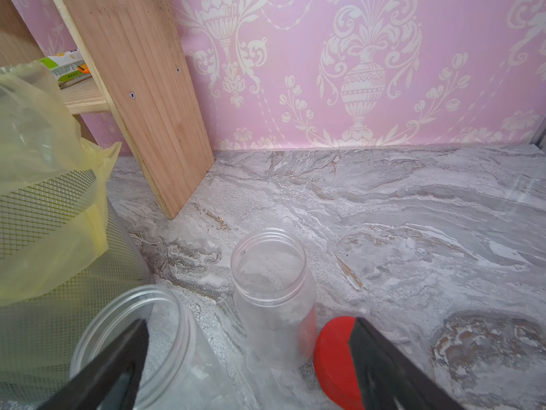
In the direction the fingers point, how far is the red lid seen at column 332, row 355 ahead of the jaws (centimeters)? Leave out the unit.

6.9

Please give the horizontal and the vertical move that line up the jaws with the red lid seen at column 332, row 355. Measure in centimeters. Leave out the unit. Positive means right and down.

7.9, 12.6

